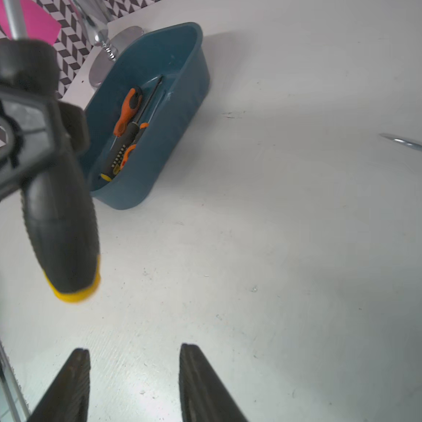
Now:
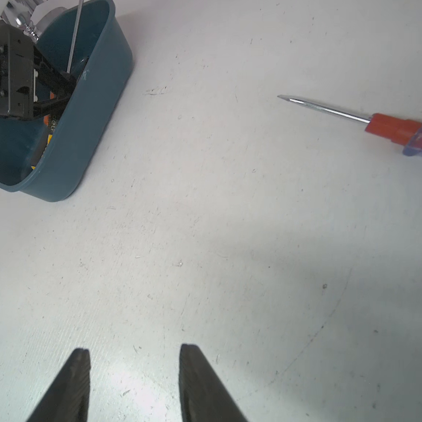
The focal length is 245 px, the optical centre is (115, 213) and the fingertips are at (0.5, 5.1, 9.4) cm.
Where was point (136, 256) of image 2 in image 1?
[205, 274]
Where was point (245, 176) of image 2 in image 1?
[333, 210]
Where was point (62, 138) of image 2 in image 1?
[139, 153]
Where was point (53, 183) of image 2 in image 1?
[122, 192]
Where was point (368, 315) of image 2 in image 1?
out of view
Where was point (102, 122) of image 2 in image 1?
[174, 140]
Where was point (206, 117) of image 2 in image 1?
[291, 146]
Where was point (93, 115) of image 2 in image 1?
[168, 133]
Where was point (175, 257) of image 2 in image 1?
[248, 282]
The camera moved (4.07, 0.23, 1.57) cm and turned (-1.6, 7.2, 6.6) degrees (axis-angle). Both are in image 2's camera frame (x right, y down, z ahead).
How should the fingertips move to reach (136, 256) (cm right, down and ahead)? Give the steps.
In image 1: (205, 274)
Lens distortion: small
Corrected for the turn = (205, 274) rotated by (1.6, -7.2, -6.6) degrees = (177, 256)
Disparity in x = 177 - 136 = 41 px
Pixels from centre = 177 - 115 = 62 px
Depth = (focal length * move right - pixels from centre * move ahead) / disparity = (245 * 4.07 - 62 * 1.57) / 41 = (997.15 - 97.34) / 41 = 899.81 / 41 = 21.9 cm
Right of the camera ~ 1.9 cm
Down from the camera ~ 3.6 cm
Offset = (right, down, depth) - fingertips = (1.9, 3.6, 21.9) - (0.5, 5.1, 9.4) = (1.4, -1.5, 12.5) cm
Is that point where the fingertips would close? no
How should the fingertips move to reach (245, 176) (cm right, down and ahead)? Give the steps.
In image 1: (333, 210)
Lens distortion: small
Corrected for the turn = (333, 210) rotated by (1.6, -7.2, -6.6) degrees = (282, 183)
Disparity in x = 282 - 245 = 37 px
Pixels from centre = 282 - 115 = 167 px
Depth = (focal length * move right - pixels from centre * move ahead) / disparity = (245 * 4.07 - 167 * 1.57) / 37 = (997.15 - 262.19) / 37 = 734.96 / 37 = 19.9 cm
Right of the camera ~ 10.5 cm
Down from the camera ~ -2.8 cm
Offset = (right, down, depth) - fingertips = (10.5, -2.8, 19.9) - (0.5, 5.1, 9.4) = (10.0, -7.9, 10.5) cm
Is that point where the fingertips would close? no
